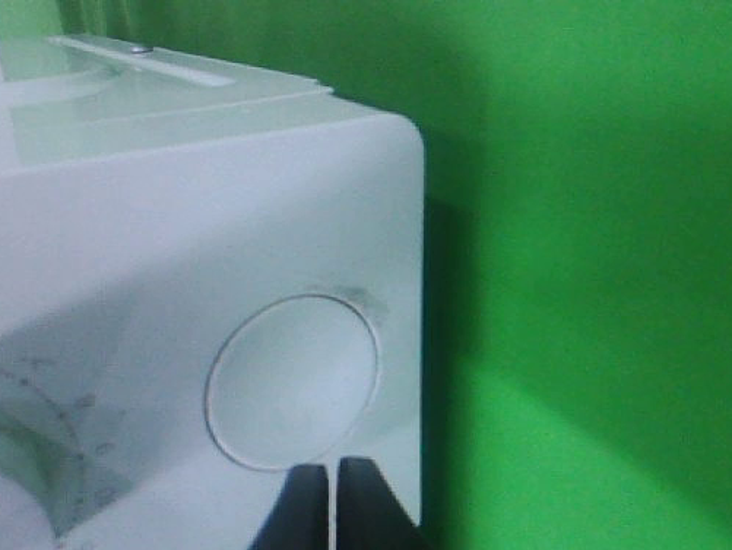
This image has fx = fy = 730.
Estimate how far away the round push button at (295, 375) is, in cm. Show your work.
True span ~ 3.5 cm
Edges: (247, 467), (337, 297)
Span in pixels = sqrt((337 - 247)**2 + (467 - 297)**2) = 192 px
Distance from the camera = focal length * true span / span in pixels = 730 * 3.5 / 192 = 13.3 cm
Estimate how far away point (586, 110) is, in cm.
11.2
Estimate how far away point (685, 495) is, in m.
0.112
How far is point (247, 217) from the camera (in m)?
0.117
